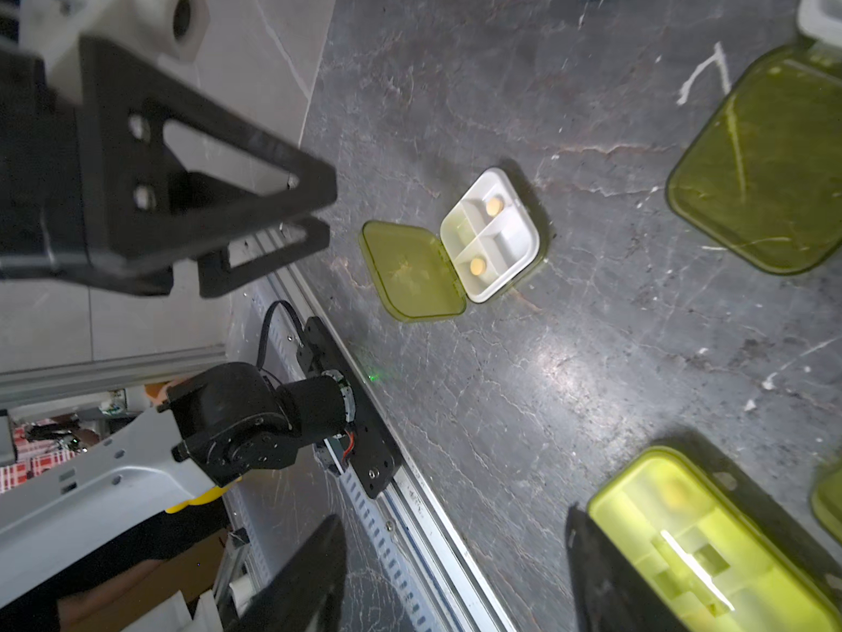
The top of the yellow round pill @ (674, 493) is 1.7cm above the tabletop.
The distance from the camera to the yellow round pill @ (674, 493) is 18.7cm.
